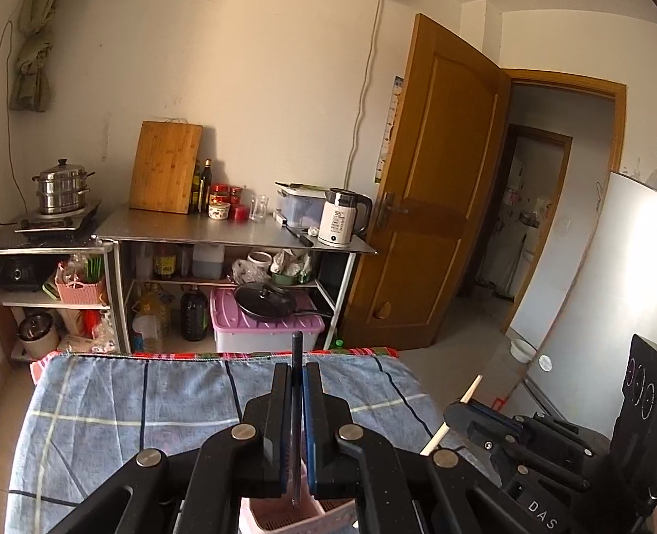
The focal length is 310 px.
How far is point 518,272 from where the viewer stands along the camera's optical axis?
11.539 ft

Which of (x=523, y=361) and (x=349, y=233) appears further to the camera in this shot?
(x=523, y=361)

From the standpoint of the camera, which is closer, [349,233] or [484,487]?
[484,487]

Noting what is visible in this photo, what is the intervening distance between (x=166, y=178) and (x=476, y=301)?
3226 mm

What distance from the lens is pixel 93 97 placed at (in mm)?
983

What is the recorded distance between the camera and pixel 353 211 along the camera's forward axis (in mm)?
1284

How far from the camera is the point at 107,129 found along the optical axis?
1088mm

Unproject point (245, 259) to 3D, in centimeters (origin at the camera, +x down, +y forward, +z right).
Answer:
(-4.5, 159.4, -43.9)

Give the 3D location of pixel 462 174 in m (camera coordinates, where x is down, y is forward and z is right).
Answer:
(-0.522, 1.538, 0.750)

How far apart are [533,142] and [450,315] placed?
208.5 centimetres

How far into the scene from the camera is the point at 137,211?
1231mm

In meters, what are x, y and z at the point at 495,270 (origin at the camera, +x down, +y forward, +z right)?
(0.005, 3.413, 2.082)

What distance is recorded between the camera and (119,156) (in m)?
1.17

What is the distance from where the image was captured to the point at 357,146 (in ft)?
5.37

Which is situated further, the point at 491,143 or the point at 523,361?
the point at 523,361

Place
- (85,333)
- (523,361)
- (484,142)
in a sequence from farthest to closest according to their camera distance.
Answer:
(523,361) > (484,142) > (85,333)

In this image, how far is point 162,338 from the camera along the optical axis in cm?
139.2

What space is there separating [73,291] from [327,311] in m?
1.20

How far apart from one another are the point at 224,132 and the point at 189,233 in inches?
22.80

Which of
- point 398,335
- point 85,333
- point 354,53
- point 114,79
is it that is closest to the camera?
point 114,79

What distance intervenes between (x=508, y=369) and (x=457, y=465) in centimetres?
256.2

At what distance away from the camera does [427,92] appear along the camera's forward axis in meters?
1.26

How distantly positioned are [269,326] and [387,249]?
70.4 cm
